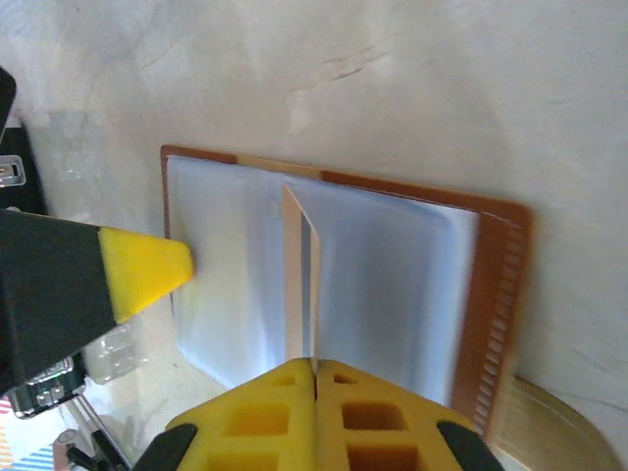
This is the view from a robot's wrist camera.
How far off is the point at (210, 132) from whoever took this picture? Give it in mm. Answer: around 153 millimetres
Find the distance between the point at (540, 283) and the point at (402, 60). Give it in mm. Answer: around 59 millimetres
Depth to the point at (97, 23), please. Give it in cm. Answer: around 20.3 centimetres
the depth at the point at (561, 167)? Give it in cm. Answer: around 7.3 centimetres
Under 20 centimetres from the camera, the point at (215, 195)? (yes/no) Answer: yes
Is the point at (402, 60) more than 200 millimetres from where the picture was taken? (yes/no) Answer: no
